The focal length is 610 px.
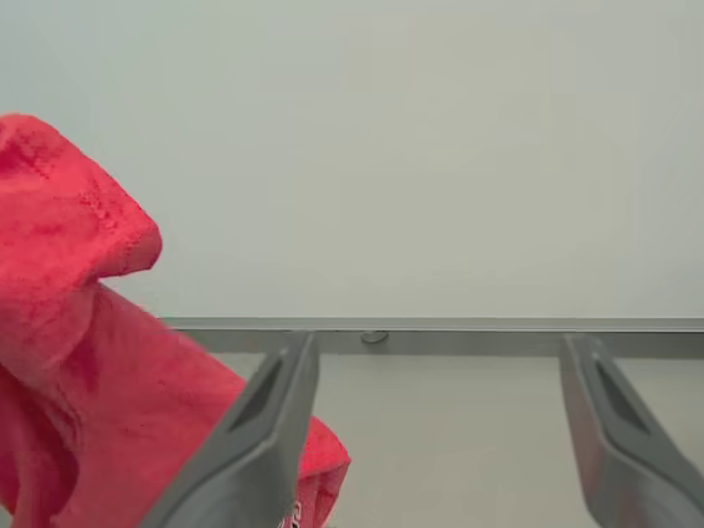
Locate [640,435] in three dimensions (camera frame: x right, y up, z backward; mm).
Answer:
(40, -24, -80)

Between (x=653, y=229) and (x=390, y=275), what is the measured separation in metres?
0.286

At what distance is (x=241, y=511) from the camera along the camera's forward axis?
78 mm

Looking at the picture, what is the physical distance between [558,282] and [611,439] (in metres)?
0.601

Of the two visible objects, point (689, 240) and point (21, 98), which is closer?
point (689, 240)

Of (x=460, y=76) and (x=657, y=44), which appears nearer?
(x=657, y=44)

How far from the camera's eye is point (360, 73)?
1.901 ft

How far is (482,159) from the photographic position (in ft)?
1.949

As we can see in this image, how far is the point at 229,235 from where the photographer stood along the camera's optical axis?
0.728 metres

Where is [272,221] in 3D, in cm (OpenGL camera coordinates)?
(-8.7, 4.6, -70.2)

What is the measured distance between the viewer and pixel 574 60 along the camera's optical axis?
0.521 m

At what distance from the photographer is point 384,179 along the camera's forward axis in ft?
2.084

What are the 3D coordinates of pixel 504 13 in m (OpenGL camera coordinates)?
(0.130, 0.212, -0.516)

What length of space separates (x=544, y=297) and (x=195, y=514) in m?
0.635

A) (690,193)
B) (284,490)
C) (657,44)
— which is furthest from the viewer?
(690,193)

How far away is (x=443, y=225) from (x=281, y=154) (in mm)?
185

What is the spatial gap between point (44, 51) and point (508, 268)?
0.526 metres

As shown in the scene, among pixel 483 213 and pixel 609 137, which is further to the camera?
pixel 483 213

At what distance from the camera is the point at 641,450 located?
0.077 metres

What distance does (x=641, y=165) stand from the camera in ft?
1.818

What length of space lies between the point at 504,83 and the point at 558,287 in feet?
0.761

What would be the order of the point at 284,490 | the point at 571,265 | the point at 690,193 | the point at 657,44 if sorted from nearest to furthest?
1. the point at 284,490
2. the point at 657,44
3. the point at 690,193
4. the point at 571,265

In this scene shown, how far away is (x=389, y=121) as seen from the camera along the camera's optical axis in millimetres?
598
